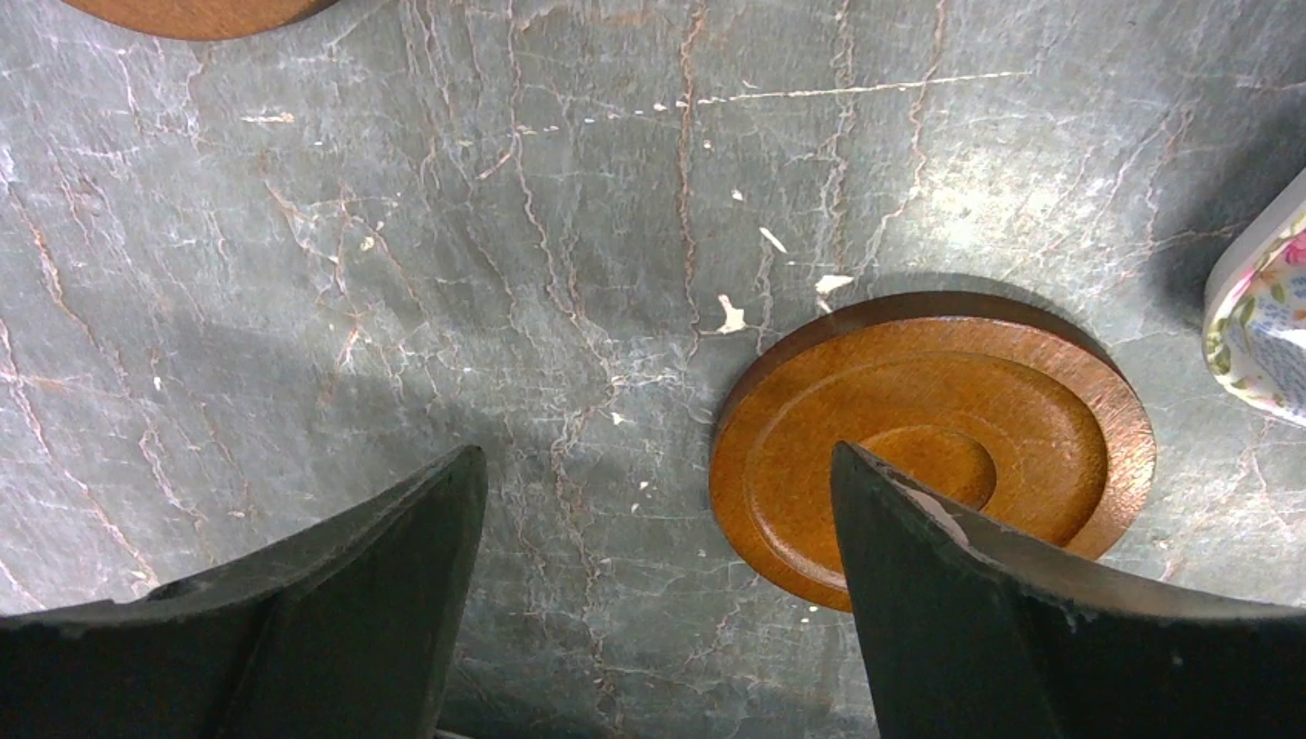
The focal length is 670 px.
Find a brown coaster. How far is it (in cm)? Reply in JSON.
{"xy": [944, 377], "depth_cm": 15.6}
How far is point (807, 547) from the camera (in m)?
0.19
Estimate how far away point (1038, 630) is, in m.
0.07
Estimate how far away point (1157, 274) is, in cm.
14.2
